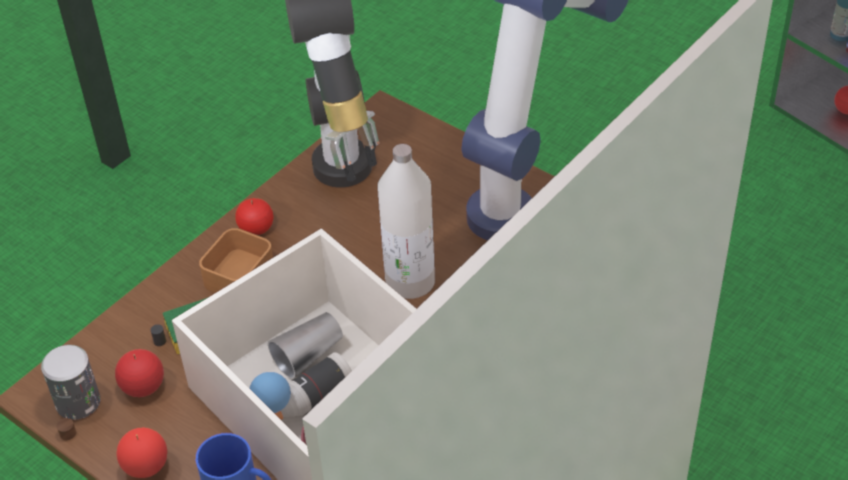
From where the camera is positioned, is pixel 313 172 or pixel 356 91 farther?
pixel 313 172

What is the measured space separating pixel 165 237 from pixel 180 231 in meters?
0.043

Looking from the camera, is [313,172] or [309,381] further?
[313,172]

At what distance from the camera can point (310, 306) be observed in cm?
238.7

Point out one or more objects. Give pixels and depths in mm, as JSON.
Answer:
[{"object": "cylinder", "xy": [158, 335], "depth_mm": 2339}, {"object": "bottle", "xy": [315, 385], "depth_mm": 2218}]

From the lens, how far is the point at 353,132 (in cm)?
257.1

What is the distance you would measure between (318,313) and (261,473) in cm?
40.7

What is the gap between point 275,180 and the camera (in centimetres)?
264.2

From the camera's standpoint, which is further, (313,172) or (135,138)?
(135,138)

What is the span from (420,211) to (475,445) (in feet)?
1.676

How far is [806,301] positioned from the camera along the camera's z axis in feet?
11.310

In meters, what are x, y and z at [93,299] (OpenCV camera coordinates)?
(-0.851, 0.153, 3.535)

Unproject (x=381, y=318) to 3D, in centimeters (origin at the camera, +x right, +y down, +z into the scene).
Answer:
(-7.0, 13.0, 227.3)

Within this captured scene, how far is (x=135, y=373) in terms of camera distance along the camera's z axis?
7.328 ft

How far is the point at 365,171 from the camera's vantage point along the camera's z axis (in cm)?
261.9

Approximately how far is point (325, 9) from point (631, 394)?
2.768ft

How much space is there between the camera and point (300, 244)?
7.485 feet

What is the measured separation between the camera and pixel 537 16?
2.240 metres
